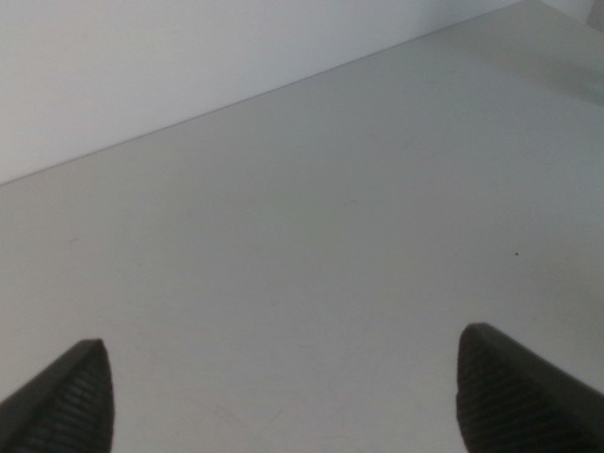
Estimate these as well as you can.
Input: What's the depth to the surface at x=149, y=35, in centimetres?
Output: about 57.9 centimetres
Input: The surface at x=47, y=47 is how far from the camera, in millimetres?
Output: about 530 millimetres
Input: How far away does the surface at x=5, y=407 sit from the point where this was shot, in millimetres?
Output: about 87 millimetres
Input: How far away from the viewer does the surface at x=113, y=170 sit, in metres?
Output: about 0.619 metres
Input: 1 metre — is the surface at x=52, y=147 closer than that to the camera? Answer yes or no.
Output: yes
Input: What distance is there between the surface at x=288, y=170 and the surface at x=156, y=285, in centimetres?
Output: about 19.4 centimetres
